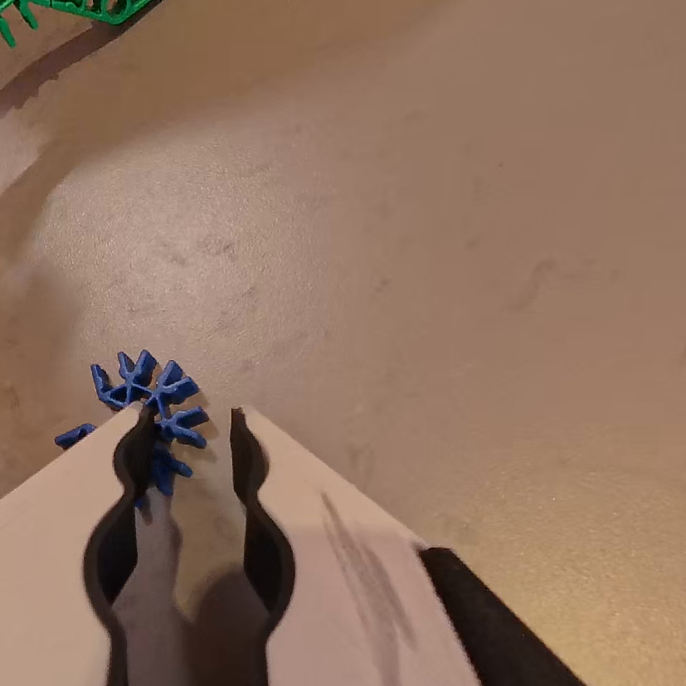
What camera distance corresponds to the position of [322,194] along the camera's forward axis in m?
0.177

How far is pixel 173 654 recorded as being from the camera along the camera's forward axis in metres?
0.132

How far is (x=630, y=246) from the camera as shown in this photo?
16.1 centimetres

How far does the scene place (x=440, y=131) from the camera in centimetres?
18.0

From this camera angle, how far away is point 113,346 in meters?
0.167

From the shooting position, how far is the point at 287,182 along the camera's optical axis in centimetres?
18.0

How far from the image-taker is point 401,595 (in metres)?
0.086

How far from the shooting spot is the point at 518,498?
0.462 feet

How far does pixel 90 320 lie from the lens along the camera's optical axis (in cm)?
17.2

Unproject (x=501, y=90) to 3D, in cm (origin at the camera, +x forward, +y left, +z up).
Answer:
(18.2, -3.2, 5.4)
